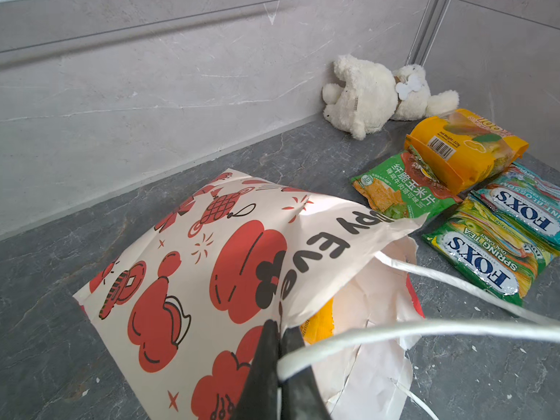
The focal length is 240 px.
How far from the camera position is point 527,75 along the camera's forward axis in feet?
1.644

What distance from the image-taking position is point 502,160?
420mm

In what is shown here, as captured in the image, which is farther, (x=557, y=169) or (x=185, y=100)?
(x=557, y=169)

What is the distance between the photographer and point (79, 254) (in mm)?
381

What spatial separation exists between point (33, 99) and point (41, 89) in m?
0.018

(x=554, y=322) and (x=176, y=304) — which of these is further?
(x=554, y=322)

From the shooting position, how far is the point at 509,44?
504mm

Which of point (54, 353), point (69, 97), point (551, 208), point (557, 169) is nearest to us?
point (54, 353)

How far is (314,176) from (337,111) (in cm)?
15.6

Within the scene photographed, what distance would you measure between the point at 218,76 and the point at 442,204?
0.433 metres

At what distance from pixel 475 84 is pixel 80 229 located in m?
0.888

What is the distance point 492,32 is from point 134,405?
880mm

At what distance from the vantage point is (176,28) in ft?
1.146

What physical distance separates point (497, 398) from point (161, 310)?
1.206 feet

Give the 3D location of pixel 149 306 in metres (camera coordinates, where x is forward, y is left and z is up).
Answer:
(0.168, 0.087, -0.060)

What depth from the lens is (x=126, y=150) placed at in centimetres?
43.2

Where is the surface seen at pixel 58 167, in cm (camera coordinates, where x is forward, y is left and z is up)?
(39.7, 36.0, 6.5)

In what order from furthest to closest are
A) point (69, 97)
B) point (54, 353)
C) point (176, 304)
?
point (69, 97) → point (54, 353) → point (176, 304)

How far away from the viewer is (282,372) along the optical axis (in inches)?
2.69

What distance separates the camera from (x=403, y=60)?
0.649m

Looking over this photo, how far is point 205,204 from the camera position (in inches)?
8.52

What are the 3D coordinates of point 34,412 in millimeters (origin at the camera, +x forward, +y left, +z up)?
(279, 266, -204)

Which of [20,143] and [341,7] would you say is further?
[341,7]
